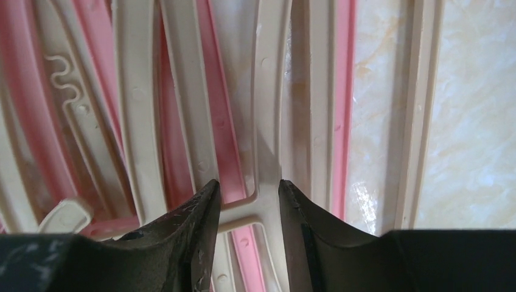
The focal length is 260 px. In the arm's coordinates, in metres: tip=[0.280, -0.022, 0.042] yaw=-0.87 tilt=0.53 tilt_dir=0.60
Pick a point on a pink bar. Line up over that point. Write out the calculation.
Pink bar: pixel (25, 76)
Spot straight below the gripper: (249, 169)
Gap right in the image ≈ -0.114 m
Gap up in the image ≈ 0.058 m
Image right, in the arm's axes = (cos(yaw), sin(yaw)) = (cos(-0.87), sin(-0.87)) = (0.645, -0.764)
Image up, in the arm's axes = (-sin(yaw), cos(yaw)) = (0.764, 0.645)
Move = gap right × image right + gap up × image up = -0.114 × (0.645, -0.764) + 0.058 × (0.764, 0.645) = (-0.029, 0.125) m
Target = tip + move = (0.280, -0.022) + (-0.029, 0.125) = (0.251, 0.103) m
Length of the move = √((-0.029)² + 0.125²) = 0.128 m
Lined up before the move (within 0.02 m)? 0.128 ≥ 0.02, so no
